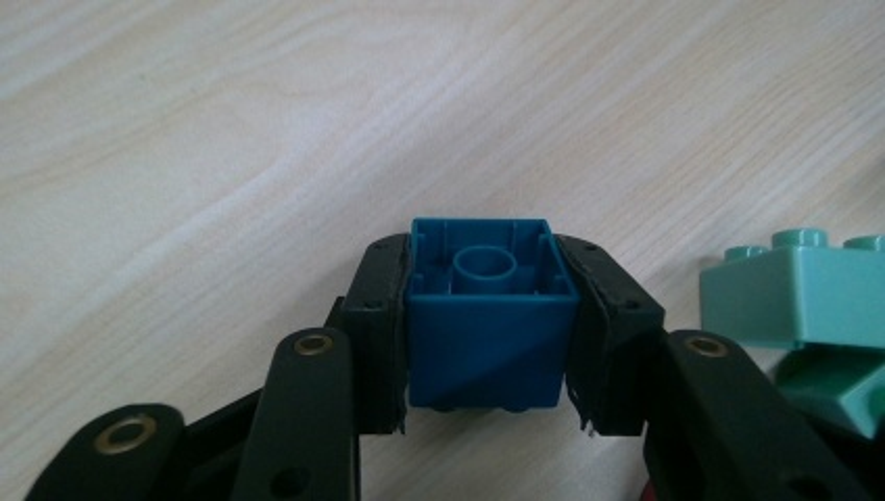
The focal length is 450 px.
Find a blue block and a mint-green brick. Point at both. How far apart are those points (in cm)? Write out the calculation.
Blue block: pixel (470, 266), depth ≈ 9.4 cm
Mint-green brick: pixel (794, 295), depth ≈ 8.7 cm
Gap in the image plane ≈ 6.2 cm
Depth gap = 9.4 - 8.7 = 0.7 cm
Distance = sqrt(gap in the image plane^2 + depth gap^2) = sqrt(6.2^2 + 0.7^2) = 6.2 cm
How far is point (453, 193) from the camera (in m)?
0.12
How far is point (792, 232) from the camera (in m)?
0.09
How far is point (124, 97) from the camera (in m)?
0.13
